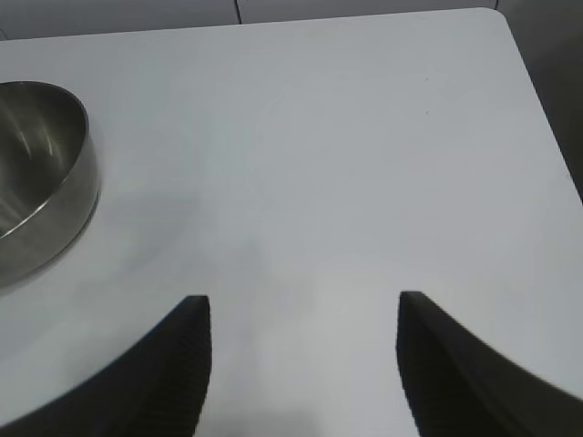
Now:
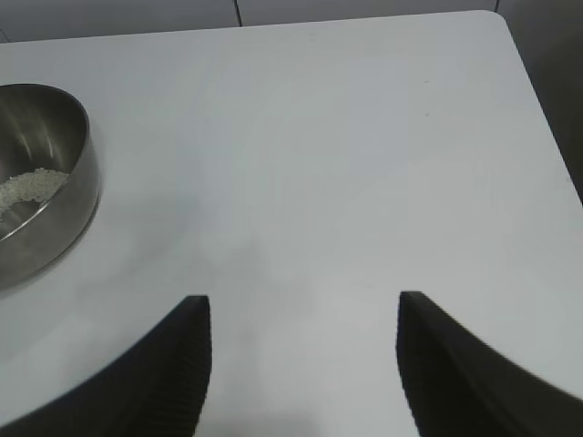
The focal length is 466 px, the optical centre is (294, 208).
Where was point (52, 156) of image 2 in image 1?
[51, 154]
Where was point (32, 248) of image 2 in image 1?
[31, 246]
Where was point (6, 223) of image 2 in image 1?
[6, 221]
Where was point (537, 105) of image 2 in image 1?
[538, 103]
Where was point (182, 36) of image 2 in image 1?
[182, 35]
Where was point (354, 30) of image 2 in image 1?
[354, 28]
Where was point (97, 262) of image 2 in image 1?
[96, 260]
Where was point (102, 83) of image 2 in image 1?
[102, 81]
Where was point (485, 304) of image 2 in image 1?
[486, 302]
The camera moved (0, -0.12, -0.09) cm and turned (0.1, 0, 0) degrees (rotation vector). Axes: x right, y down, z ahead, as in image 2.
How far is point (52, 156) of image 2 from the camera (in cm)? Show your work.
In image 1: (51, 154)
Lens distortion: small
Without the rotation = (51, 154) rotated by (-0.1, 0, 0) degrees = (51, 155)
Parallax in x = 51 - 52 = -1 px, too small to triangulate
Depth by eye ~ 44.1 cm
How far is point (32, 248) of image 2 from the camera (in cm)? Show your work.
In image 1: (31, 246)
Lens distortion: small
Without the rotation = (31, 246) rotated by (-0.1, 0, 0) degrees = (31, 247)
Parallax in x = 31 - 32 = -1 px, too small to triangulate
Depth by eye ~ 34.1 cm
